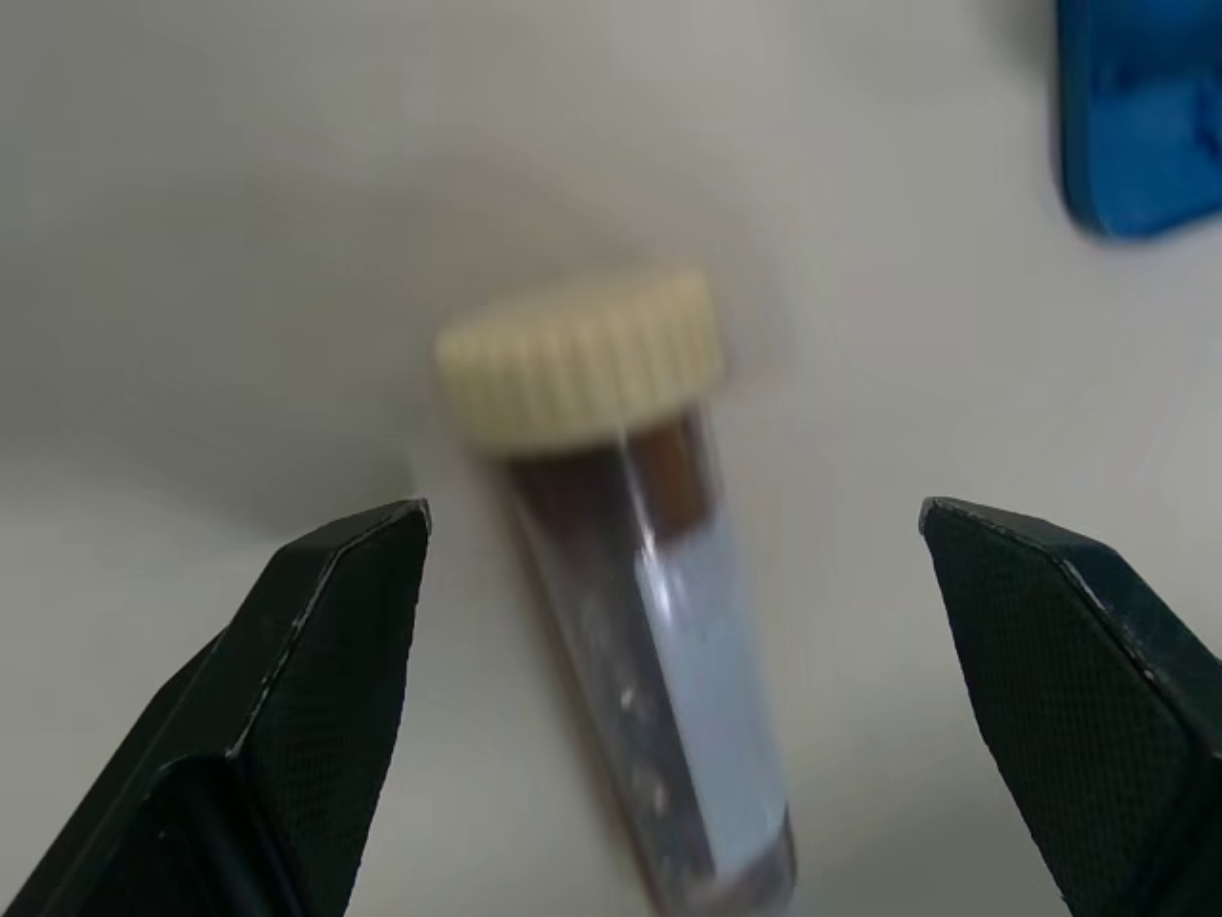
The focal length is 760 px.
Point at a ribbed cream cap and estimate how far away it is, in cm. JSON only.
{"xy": [575, 363], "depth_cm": 9.0}
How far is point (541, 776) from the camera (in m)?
0.127
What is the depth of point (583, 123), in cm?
10.4
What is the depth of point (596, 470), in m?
0.095
